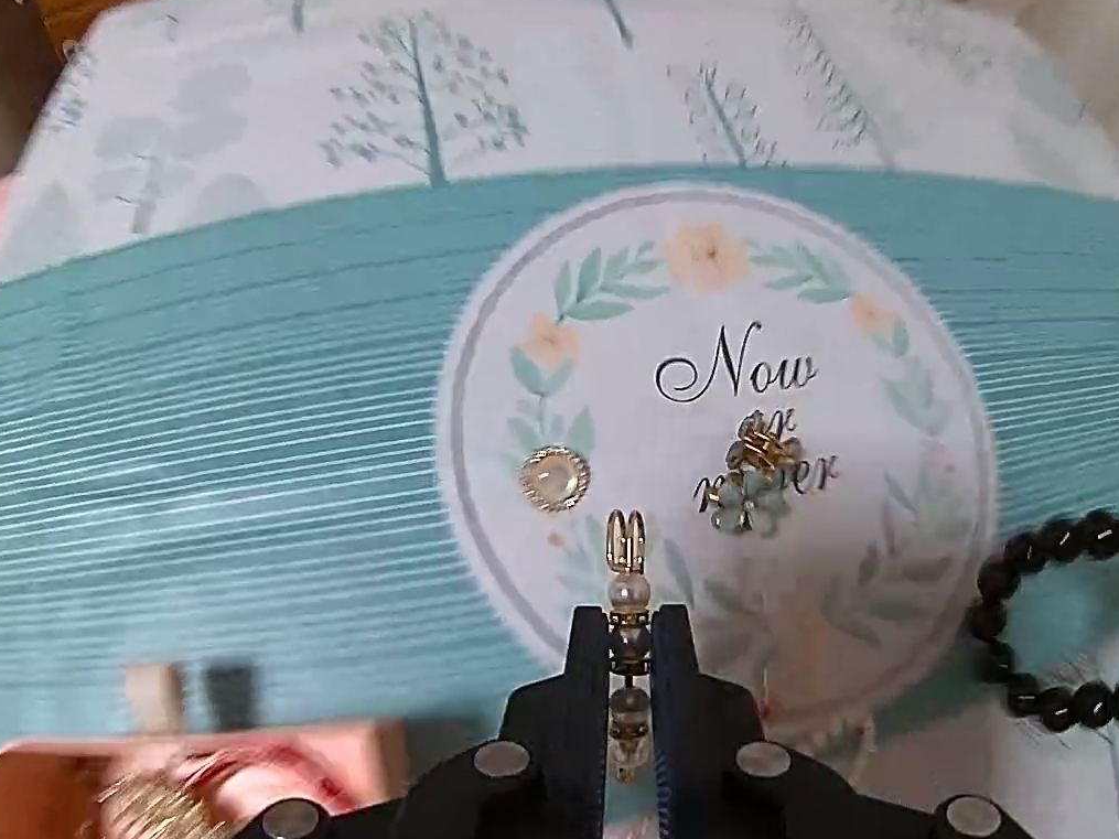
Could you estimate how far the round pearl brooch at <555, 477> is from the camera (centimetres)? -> 20.9 centimetres, roughly.
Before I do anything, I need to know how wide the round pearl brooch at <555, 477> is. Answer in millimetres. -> It's about 22 millimetres across.
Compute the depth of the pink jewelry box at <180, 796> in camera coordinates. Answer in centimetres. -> I'd say 14.8 centimetres.
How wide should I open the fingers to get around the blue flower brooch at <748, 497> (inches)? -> Around 0.9 inches across.
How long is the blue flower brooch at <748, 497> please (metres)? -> Looks like 0.036 metres.
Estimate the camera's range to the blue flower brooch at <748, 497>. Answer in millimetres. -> The camera is 216 millimetres from the blue flower brooch at <748, 497>.
